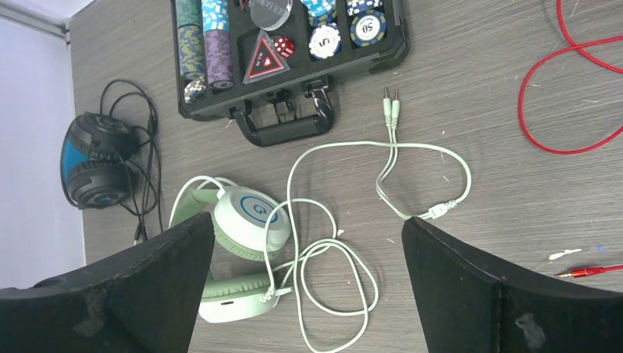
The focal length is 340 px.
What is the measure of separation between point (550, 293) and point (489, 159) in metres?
0.33

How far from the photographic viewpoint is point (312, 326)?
0.45 m

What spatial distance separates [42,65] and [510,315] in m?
1.00

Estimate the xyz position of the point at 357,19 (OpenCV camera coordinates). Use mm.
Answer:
(51, -173, 374)

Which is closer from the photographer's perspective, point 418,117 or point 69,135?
point 418,117

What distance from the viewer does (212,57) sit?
449 millimetres

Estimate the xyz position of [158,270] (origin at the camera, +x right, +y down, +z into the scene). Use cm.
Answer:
(-4.4, 2.7, 9.7)

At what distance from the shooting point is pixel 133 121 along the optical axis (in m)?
0.64

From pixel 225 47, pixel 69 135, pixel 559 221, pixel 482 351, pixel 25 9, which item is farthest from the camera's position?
pixel 25 9

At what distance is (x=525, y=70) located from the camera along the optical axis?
33.9 centimetres

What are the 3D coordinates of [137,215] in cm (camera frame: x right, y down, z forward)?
(-31.7, 7.1, 61.4)

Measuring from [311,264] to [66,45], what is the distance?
784mm

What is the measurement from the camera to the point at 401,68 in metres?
0.40

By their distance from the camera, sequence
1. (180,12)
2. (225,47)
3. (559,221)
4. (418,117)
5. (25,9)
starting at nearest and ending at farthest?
(559,221)
(418,117)
(225,47)
(180,12)
(25,9)

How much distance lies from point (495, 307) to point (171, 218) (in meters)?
0.54

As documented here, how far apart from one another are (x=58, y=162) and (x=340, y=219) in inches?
27.71

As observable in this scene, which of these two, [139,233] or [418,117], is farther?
[139,233]

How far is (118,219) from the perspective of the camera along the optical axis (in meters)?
0.65

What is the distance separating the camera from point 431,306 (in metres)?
0.11

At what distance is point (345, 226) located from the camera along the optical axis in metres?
0.43

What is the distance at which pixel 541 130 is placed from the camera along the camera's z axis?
1.085ft

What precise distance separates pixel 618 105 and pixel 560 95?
0.04 m

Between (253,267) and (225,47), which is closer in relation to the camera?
(225,47)
